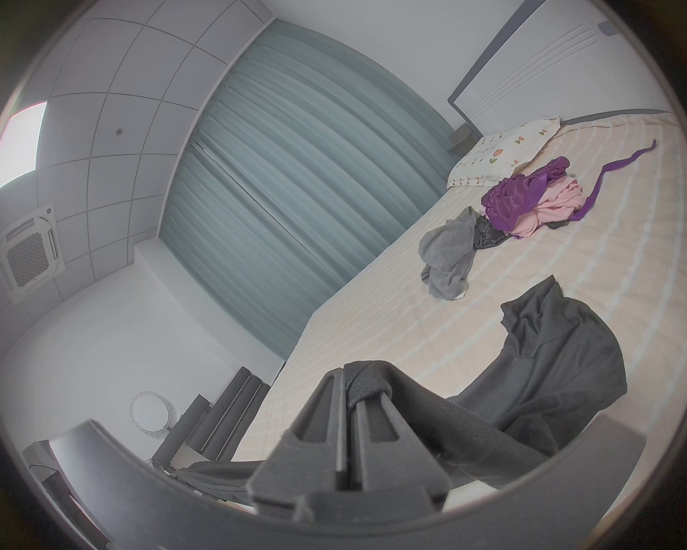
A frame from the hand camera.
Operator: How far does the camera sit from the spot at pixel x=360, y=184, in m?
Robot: 1.469 m
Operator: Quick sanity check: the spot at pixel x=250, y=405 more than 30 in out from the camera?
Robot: yep
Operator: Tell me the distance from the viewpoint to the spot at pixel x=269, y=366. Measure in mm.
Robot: 2389 mm
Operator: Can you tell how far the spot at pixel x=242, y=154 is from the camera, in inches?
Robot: 59.1 in
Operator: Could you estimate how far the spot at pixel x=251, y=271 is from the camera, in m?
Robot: 2.028 m
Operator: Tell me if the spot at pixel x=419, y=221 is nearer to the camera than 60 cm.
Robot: nope
